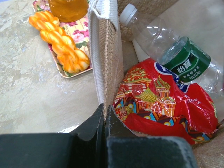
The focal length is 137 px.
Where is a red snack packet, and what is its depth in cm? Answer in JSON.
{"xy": [158, 105], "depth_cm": 17.6}
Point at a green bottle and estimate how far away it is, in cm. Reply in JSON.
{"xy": [175, 55], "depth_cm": 22.2}
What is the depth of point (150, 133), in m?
0.179
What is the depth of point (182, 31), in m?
0.235
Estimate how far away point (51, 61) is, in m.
0.365
